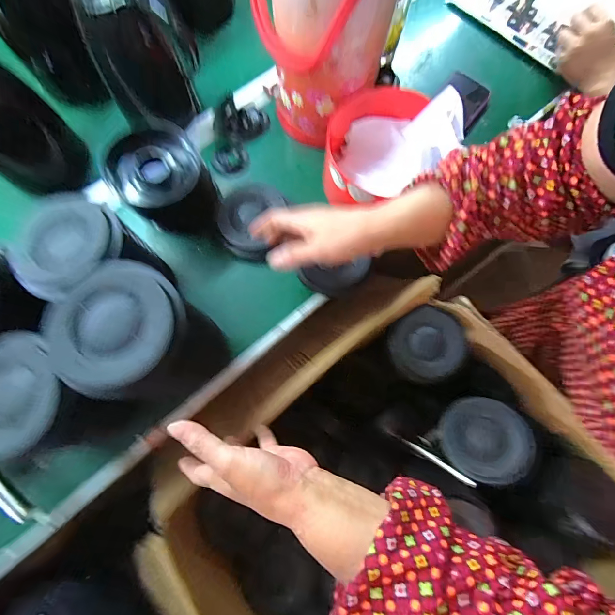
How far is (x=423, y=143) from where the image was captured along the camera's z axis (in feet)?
1.549

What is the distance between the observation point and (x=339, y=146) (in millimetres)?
536

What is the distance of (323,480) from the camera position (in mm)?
279

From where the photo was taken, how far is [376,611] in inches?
8.84

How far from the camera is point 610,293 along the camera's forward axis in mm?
261

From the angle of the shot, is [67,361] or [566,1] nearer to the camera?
[67,361]

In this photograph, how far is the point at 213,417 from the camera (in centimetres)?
54.5

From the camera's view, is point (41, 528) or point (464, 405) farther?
point (464, 405)

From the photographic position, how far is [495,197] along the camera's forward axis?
1.010 ft

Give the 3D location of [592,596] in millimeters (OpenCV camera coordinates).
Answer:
(199, 201, 234)

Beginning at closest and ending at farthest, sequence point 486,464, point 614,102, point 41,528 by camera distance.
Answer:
1. point 614,102
2. point 41,528
3. point 486,464

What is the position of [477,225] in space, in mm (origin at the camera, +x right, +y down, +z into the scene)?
(166, -81, 323)

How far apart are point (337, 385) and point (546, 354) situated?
37.0 cm

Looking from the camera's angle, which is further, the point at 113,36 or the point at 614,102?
the point at 113,36

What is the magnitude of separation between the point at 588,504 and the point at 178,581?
0.644 metres

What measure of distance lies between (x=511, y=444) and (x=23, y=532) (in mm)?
687

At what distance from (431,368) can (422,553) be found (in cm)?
34.5

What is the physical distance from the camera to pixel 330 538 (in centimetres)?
24.2

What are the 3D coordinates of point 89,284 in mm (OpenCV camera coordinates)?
(-206, -23, 310)

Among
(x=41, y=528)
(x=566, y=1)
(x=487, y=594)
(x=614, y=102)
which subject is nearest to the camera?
(x=487, y=594)

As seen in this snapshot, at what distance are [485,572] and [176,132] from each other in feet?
1.900

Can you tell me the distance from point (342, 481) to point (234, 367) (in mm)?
249

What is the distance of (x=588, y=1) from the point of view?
652mm
